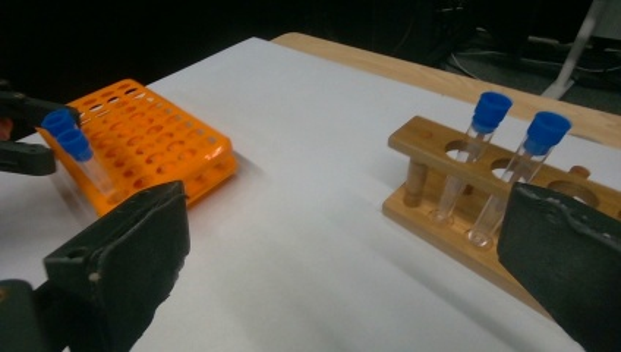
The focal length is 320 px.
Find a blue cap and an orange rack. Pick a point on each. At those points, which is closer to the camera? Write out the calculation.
Blue cap: at (494, 103), depth ≈ 16.9 cm
Orange rack: at (155, 147), depth ≈ 30.7 cm
Comparison: 16.9 < 30.7
Answer: blue cap
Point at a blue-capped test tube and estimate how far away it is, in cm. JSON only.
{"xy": [548, 128], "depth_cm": 15.5}
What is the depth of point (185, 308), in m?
0.236
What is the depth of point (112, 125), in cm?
34.7
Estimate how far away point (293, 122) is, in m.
0.399
